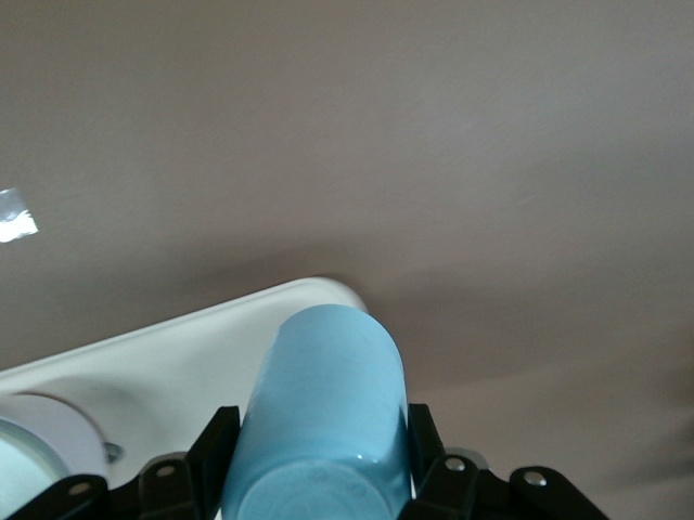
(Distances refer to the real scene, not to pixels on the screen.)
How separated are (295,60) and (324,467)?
23.0 centimetres

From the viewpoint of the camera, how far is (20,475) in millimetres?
223

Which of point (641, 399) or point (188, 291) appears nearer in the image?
point (188, 291)

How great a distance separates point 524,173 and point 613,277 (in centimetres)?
9.5

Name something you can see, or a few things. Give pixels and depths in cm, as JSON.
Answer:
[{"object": "light blue cup", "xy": [325, 423], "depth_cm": 12.8}]

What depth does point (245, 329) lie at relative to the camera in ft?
0.918

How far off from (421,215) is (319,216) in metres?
0.066

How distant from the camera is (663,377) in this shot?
0.295 m

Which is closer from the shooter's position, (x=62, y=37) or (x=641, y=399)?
(x=62, y=37)

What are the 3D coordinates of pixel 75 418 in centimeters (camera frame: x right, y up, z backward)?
(-18.0, -10.1, -27.3)

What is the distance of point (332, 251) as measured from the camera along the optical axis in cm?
27.5

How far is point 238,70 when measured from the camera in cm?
25.5

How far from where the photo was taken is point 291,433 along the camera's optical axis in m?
0.125

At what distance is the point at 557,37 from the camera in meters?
0.256

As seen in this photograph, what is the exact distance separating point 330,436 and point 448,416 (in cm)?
19.6

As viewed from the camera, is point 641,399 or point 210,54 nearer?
point 210,54

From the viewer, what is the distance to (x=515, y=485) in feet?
0.344

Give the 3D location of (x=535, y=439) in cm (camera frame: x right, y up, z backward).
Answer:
(13.3, -12.6, -30.0)
